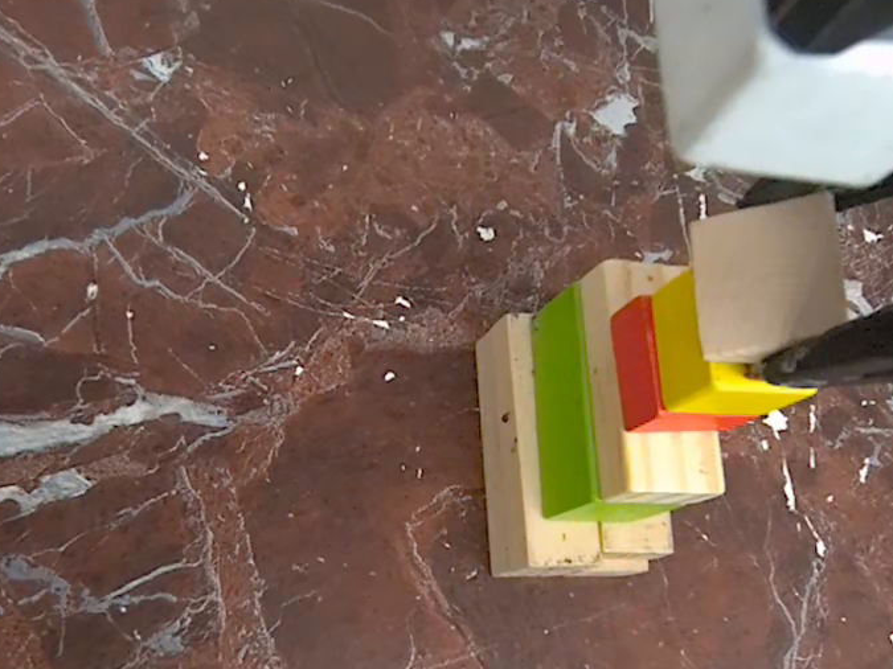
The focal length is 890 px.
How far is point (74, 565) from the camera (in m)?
0.259
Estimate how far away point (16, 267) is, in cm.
27.3
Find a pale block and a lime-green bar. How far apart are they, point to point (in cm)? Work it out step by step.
Pale block: at (769, 255), depth ≈ 18.7 cm
Lime-green bar: at (566, 438), depth ≈ 25.7 cm
Gap across the image ≈ 4.2 cm
Depth gap = 25.7 - 18.7 = 7.0 cm
Distance = √(gap across the image² + depth gap²) = √(4.2² + 7.0²) = 8.2 cm
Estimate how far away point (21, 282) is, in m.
0.273
